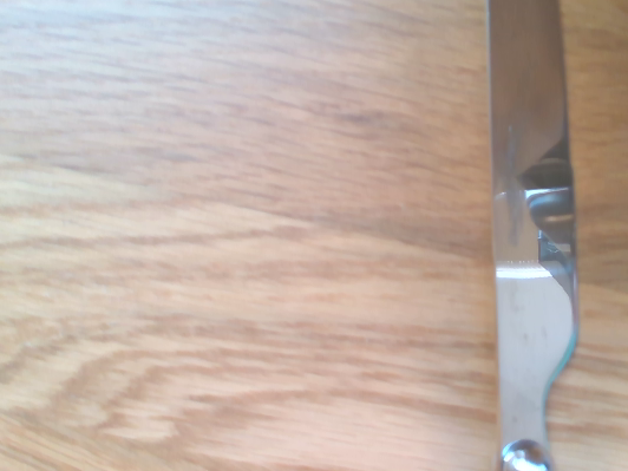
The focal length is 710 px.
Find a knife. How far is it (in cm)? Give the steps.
Pixel: (532, 175)
Opposite edges: (496, 270), (575, 270)
Apparent size = 575 − 496 = 79 px
Physical size ≈ 1.6 cm
Distance from the camera = focal length × physical size ÷ apparent size = 710 × 1.6 ÷ 79 = 14.4 cm
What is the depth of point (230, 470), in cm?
14.6
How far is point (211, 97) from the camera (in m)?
0.143
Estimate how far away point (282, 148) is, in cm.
14.4
